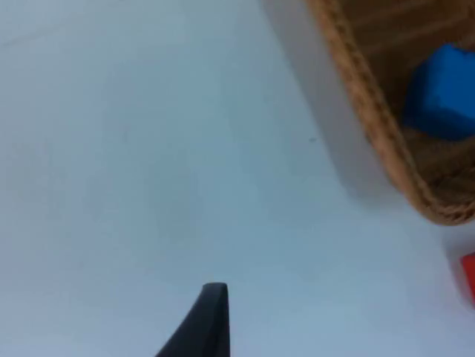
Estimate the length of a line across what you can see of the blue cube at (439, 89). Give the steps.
True span ≈ 7.0 cm
Opposite edges: (439, 49), (439, 137)
Span in pixels = 137 - 49 = 88 px
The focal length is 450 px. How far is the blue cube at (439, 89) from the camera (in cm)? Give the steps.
Depth = focal length × true span / span in pixels = 450 × 7.0 / 88 = 35.8 cm
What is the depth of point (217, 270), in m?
0.359
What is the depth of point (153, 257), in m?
0.354
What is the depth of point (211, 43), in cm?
38.6
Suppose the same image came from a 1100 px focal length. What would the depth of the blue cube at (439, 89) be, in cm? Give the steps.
Depth = focal length × true span / span in pixels = 1100 × 7.0 / 88 = 87.5 cm
